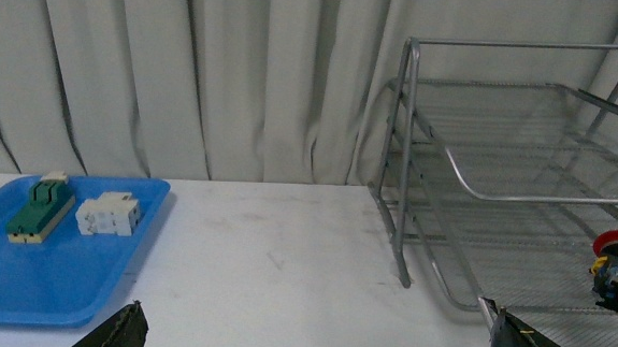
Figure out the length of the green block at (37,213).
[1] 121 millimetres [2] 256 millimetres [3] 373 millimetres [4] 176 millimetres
[1] 121 millimetres
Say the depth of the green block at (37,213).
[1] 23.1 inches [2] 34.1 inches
[1] 23.1 inches
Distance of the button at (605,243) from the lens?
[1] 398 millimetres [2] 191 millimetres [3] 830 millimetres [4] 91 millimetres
[1] 398 millimetres
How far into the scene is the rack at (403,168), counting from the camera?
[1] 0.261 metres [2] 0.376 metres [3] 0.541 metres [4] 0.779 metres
[3] 0.541 metres
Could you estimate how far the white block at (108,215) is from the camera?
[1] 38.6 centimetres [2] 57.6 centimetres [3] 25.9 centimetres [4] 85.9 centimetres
[2] 57.6 centimetres
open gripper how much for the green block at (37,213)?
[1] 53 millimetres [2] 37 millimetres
[1] 53 millimetres
